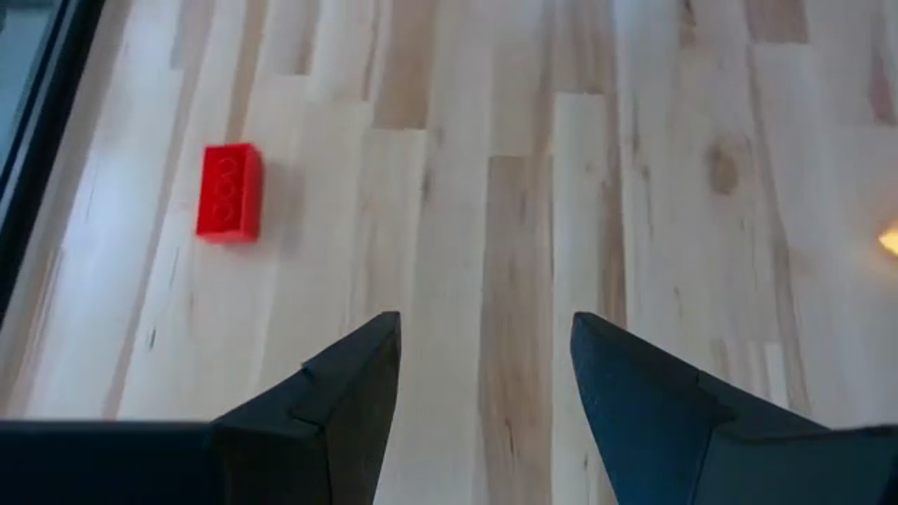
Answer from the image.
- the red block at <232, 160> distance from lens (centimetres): 29.9
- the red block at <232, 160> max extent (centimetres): 6.6
